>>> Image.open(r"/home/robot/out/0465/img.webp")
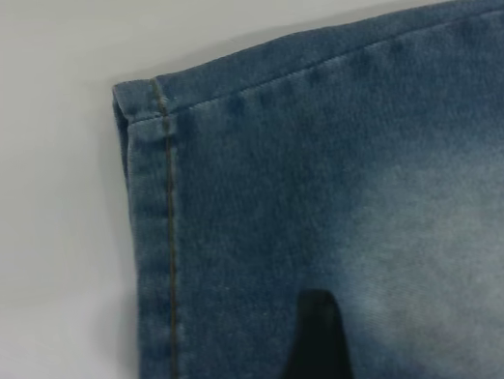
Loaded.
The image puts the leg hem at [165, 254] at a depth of 0.230 m.
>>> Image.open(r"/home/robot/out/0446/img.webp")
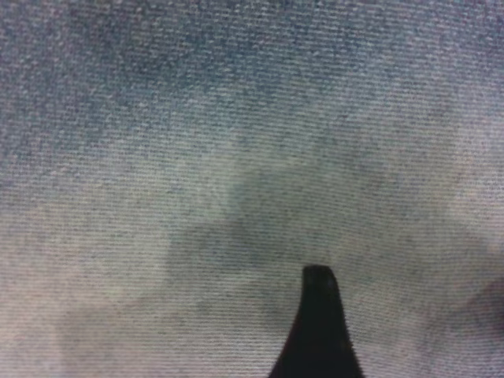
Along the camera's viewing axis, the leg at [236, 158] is 0.119 m out.
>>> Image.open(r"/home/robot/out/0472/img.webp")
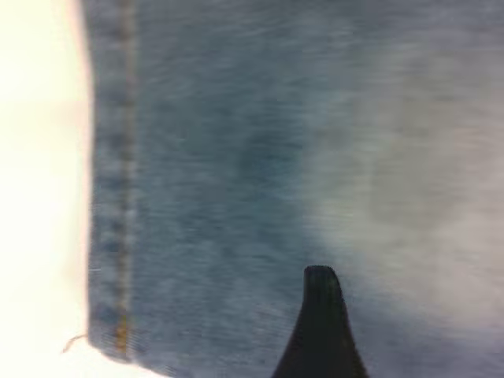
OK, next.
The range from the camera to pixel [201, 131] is 0.169 m.
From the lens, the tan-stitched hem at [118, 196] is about 0.181 m away.
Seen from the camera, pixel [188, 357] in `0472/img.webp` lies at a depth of 0.181 m.
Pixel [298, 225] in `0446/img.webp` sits 0.129 m from the camera.
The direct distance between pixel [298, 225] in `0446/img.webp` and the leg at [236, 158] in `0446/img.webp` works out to 0.025 m.
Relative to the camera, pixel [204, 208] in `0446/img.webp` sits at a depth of 0.121 m.
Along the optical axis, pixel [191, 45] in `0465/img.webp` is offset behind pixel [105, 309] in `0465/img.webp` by 0.036 m.
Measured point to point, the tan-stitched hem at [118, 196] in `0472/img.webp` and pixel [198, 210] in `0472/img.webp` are 0.032 m apart.
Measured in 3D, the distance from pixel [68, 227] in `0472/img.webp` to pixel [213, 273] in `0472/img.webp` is 0.060 m.
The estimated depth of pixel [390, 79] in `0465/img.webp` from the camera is 0.253 m.
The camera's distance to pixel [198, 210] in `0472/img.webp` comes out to 0.174 m.
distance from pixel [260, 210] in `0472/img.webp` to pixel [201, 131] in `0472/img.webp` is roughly 0.035 m
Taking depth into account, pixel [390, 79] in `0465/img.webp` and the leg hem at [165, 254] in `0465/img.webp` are 0.119 m apart.
